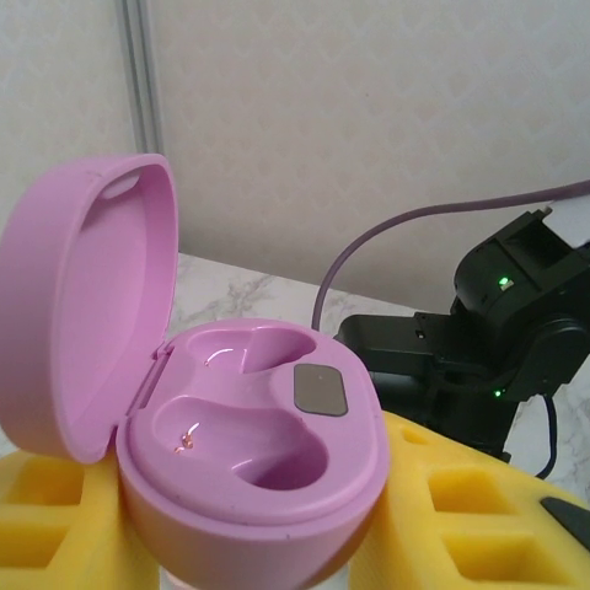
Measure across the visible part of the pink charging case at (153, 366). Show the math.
True span ≈ 5.7 cm
Edge pixels: (10, 218), (342, 562)
Span in the image = √((342 - 10)² + (562 - 218)²) = 478 px
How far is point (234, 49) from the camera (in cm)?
70.0
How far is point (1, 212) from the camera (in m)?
0.615
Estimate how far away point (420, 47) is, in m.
0.594
